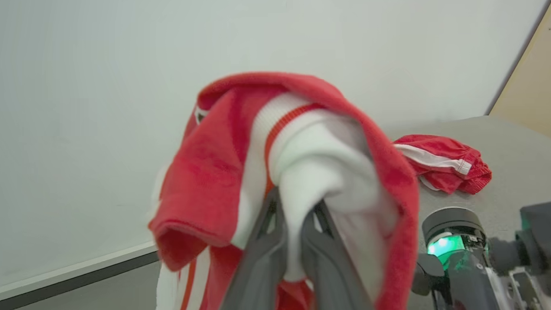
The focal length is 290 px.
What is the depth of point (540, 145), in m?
0.828
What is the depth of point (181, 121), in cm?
56.4
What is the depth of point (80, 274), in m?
0.597
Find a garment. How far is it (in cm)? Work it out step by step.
Location: (450, 167)
Opposite edges: (435, 190), (448, 138)
Apparent span = √((448 - 435)² + (190 - 138)²) = 54 px
Actual span ≈ 10.0 cm
Depth = focal length × actual span / apparent span = 290 × 10.0 / 54 = 53.7 cm
